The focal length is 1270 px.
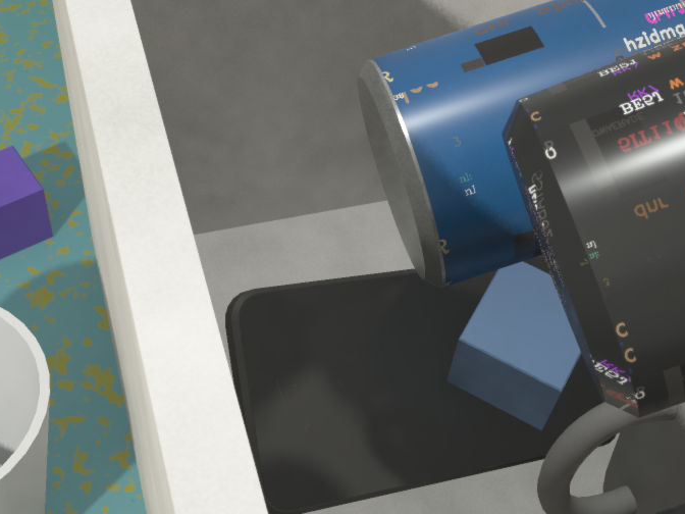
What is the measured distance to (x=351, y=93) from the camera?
1.607ft

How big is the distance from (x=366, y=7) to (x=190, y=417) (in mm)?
281

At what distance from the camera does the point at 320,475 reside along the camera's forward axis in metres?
0.399

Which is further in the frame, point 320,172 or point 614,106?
point 320,172

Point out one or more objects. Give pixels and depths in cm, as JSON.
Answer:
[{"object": "cube", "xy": [517, 346], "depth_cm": 39.5}, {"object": "phone", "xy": [372, 390], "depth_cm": 41.3}]

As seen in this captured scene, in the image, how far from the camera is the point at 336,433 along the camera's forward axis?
1.326ft

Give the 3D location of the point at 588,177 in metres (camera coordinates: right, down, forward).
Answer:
(0.052, -0.017, 0.271)

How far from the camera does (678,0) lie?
369mm

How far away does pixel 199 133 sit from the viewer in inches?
19.03

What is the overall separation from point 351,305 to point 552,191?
5.85 inches

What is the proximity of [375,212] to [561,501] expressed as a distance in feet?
0.589

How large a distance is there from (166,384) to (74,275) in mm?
311

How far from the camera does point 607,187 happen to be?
0.269 meters

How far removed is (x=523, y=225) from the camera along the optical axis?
1.212 ft

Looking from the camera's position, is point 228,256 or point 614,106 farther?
point 228,256

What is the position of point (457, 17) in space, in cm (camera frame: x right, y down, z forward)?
(4.3, -9.0, 47.6)

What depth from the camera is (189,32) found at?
17.57 inches

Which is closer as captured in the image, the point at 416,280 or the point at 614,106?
the point at 614,106
